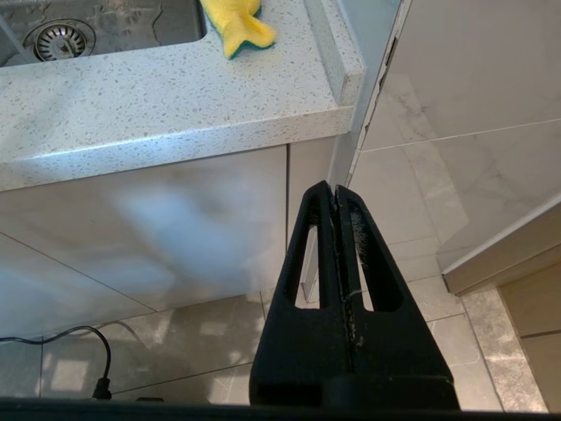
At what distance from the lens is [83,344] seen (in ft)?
3.570

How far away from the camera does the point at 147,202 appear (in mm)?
425

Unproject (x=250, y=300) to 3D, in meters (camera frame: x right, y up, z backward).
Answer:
(-0.088, -0.272, -1.143)

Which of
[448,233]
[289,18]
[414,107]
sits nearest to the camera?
[414,107]

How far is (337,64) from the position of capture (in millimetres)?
306

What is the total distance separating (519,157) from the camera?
1.487 feet

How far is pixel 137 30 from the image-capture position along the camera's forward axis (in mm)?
370

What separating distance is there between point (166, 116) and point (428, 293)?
1.048m

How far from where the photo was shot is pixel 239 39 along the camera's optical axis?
331mm

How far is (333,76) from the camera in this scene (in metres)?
0.322

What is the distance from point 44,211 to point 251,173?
22.5 centimetres

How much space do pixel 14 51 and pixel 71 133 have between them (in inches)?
4.80

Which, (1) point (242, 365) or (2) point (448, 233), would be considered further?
(1) point (242, 365)

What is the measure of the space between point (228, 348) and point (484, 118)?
3.141 feet

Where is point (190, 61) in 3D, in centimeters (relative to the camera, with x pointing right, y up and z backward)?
(-8.1, 13.5, -34.6)

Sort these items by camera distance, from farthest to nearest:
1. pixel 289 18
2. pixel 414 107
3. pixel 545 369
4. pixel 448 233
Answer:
pixel 545 369 → pixel 448 233 → pixel 289 18 → pixel 414 107

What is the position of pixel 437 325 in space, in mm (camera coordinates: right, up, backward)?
(470, -344, -1105)

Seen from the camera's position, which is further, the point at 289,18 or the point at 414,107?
the point at 289,18

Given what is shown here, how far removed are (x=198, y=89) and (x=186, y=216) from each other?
19.9 cm

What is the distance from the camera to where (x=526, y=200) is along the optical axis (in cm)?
61.6

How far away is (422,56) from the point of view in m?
0.263

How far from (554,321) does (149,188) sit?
1030 millimetres
